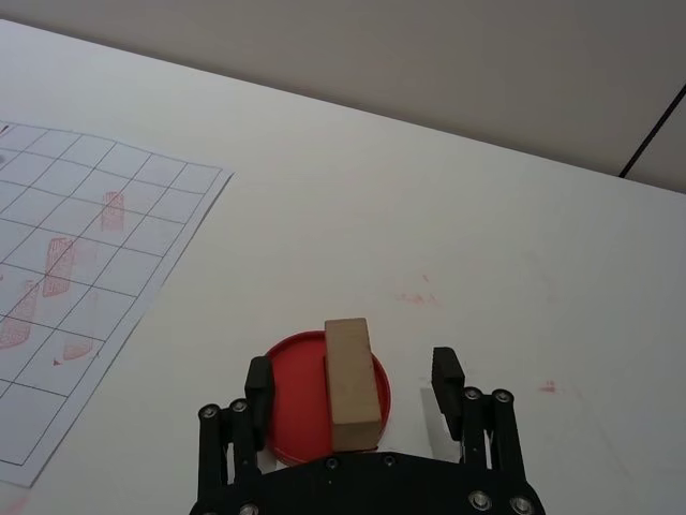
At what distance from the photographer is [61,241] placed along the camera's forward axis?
257 millimetres

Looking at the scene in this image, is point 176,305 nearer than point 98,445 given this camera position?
No

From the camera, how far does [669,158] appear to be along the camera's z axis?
0.34 m

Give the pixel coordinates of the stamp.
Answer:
(353, 382)

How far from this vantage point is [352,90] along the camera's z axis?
369mm

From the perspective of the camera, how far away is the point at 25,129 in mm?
309

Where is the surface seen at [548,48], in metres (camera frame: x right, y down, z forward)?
(0.150, -0.154, 0.308)

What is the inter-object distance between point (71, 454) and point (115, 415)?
0.02 m

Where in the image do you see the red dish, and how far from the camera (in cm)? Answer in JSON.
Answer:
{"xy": [292, 416], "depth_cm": 19.3}

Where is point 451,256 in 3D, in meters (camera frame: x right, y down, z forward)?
(0.070, 0.000, 0.277)

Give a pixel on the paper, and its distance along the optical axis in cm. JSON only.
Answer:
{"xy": [75, 205], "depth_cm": 27.6}

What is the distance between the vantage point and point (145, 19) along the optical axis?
1.205ft

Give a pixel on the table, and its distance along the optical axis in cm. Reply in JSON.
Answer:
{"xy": [450, 225], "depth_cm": 29.3}

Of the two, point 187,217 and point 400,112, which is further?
point 400,112

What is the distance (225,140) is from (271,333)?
6.64 inches

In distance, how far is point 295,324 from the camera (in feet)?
0.78

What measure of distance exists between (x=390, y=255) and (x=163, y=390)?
0.15 meters

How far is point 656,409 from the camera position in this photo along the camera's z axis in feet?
0.76

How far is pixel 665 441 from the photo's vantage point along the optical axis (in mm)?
223

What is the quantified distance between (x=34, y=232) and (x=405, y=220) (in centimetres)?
23.8

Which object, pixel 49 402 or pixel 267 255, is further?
pixel 267 255
